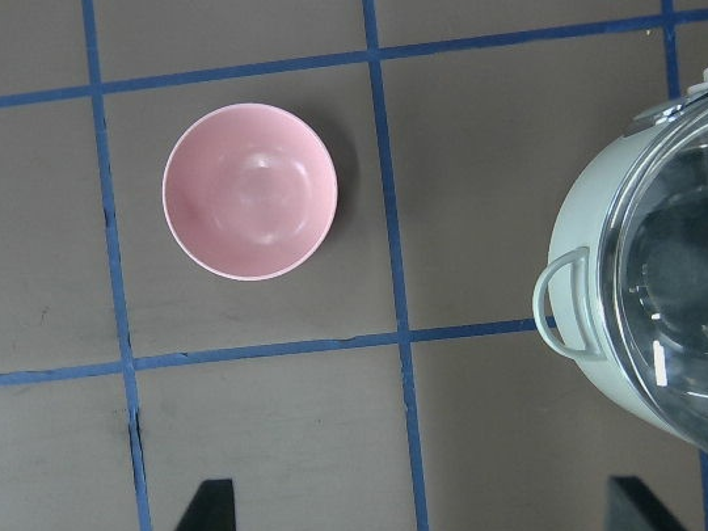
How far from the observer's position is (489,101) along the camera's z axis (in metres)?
0.501

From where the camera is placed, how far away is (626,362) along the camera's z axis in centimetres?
36.5

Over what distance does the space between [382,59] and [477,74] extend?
0.264ft

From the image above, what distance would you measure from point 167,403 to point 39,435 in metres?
0.118

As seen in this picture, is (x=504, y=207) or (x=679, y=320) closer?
(x=679, y=320)

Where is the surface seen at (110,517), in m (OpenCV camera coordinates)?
(-0.212, 0.220, 0.532)

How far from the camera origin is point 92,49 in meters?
0.526

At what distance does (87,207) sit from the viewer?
52.8cm

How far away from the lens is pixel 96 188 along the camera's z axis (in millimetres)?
527

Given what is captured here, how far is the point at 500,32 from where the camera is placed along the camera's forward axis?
0.499m

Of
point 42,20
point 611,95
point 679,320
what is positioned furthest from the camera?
point 42,20

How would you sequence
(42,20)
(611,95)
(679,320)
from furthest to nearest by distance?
(42,20)
(611,95)
(679,320)

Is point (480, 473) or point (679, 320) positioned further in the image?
point (480, 473)

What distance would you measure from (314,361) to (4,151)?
32.3 centimetres

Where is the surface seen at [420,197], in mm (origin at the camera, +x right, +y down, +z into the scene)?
(55, -57, 507)

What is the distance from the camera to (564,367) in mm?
500

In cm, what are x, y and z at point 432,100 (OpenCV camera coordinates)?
(6.5, -13.8, 50.4)

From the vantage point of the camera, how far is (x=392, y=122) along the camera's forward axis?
0.507m

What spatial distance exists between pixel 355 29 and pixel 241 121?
0.128 metres

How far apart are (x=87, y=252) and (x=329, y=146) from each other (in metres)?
0.228

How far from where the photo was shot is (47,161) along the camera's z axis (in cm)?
53.0
